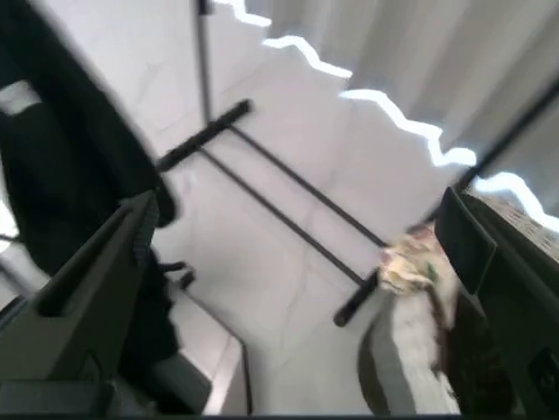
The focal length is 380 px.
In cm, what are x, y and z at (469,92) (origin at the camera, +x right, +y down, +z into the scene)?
(60.0, -37.0, 119.4)

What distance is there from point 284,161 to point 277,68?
437 millimetres

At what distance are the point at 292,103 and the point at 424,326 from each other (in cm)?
100.1

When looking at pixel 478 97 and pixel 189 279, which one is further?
pixel 478 97

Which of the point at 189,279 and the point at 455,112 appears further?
the point at 455,112

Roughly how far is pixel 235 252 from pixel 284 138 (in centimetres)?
46.0

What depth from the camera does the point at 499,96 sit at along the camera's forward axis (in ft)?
3.72

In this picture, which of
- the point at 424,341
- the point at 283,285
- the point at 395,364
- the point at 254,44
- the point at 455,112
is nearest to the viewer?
the point at 424,341

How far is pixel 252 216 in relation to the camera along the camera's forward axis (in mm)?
1167

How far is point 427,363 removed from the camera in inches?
23.35

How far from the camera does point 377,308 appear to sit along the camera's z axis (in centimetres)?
106.8

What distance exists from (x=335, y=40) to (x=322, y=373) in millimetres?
1152

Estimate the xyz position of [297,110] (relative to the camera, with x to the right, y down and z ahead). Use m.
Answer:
(0.066, -0.368, 1.391)

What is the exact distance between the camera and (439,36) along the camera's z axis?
115.0 centimetres

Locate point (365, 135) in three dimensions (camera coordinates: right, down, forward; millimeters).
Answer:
(308, -267, 1365)

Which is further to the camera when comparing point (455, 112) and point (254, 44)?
point (254, 44)

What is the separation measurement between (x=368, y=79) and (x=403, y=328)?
1.02 meters

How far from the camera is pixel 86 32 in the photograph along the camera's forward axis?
1462 mm

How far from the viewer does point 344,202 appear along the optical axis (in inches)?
48.34

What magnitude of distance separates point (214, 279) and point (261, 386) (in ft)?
1.01

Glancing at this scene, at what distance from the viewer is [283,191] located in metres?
1.22

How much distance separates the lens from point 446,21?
1.11 m

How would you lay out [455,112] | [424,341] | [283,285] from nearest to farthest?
[424,341] < [283,285] < [455,112]
